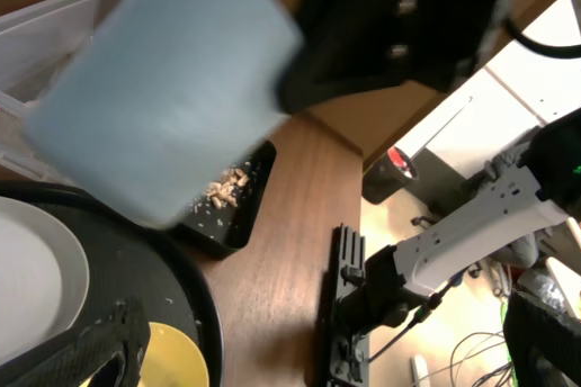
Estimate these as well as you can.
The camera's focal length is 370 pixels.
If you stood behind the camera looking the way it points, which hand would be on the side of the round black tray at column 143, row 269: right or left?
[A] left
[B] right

A

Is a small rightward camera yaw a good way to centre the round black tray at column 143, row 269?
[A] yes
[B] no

B

